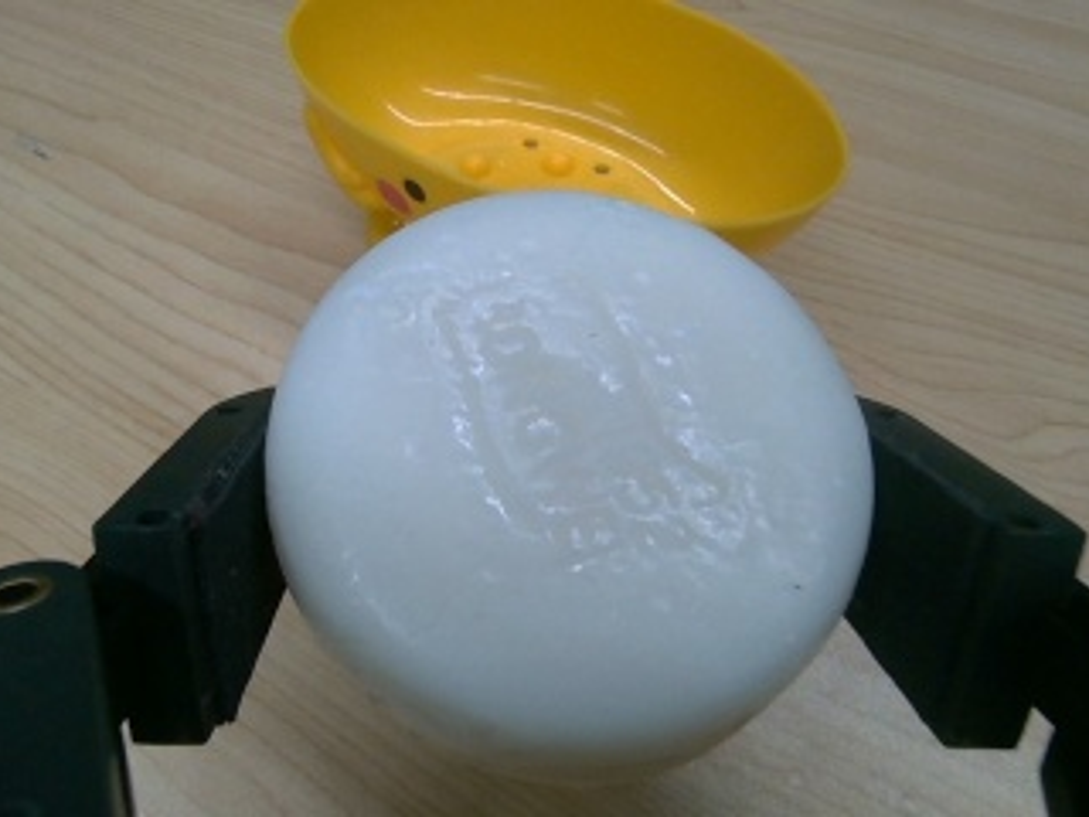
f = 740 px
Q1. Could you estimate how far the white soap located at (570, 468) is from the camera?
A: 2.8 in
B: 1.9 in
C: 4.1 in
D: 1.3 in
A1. A

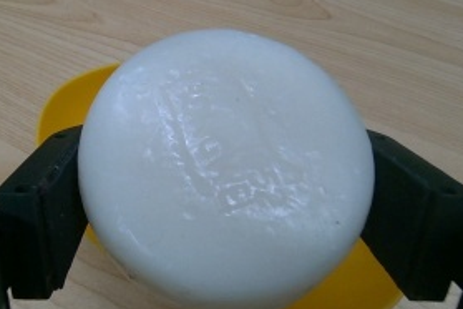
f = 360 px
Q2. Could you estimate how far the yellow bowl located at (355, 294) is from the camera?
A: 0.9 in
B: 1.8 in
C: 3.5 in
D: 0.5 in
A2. C

